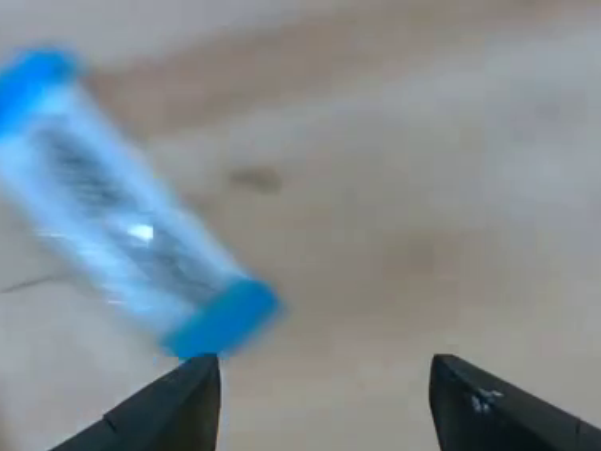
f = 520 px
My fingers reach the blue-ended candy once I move 6.0 cm left, 2.7 cm up and 4.8 cm forward.
